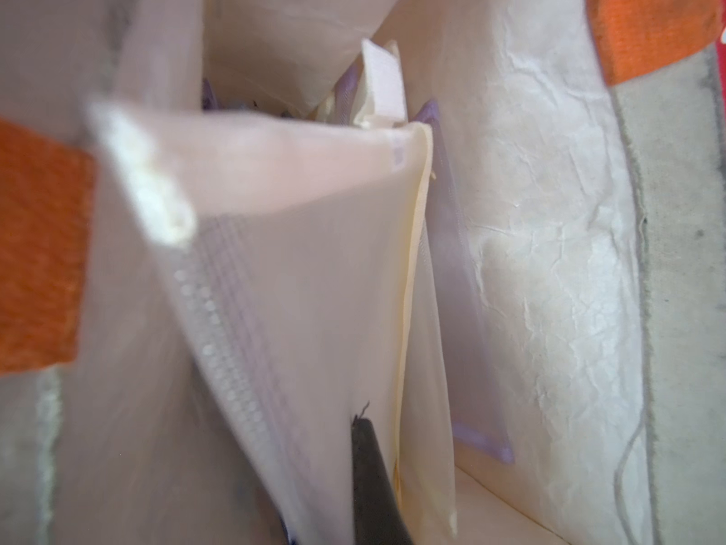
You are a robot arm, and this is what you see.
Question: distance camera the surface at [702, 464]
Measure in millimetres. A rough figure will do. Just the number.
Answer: 137

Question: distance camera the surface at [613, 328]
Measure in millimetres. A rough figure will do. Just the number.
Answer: 156

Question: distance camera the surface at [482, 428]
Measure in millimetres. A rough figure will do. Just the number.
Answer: 207

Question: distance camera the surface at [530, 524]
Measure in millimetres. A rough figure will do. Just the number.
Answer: 181

